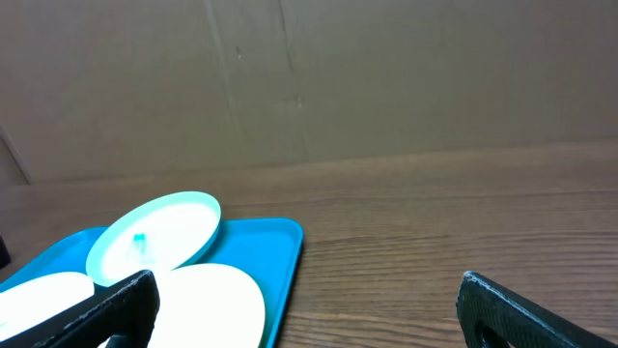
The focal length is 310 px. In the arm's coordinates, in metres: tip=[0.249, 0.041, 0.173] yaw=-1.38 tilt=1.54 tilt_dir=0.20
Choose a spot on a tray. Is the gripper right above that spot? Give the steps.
Tray: at (256, 245)
Where the gripper would land: below the picture
Offset right in the picture ≈ -0.105 m
Offset up in the picture ≈ 0.270 m
Picture right, in the arm's axes = (cos(yaw), sin(yaw)) = (cos(-1.38), sin(-1.38)) = (0.190, -0.982)
Picture up, in the arm's axes = (-sin(yaw), cos(yaw)) = (0.982, 0.190)
Move = offset right × picture right + offset up × picture up = -0.105 × (0.190, -0.982) + 0.270 × (0.982, 0.190) = (0.245, 0.154) m
New position = tip + move = (0.249, 0.041) + (0.245, 0.154) = (0.494, 0.195) m
Distance to move = √(0.245² + 0.154²) = 0.289 m
Lined up (within 0.02 m)? 0.289 ≥ 0.02, so no
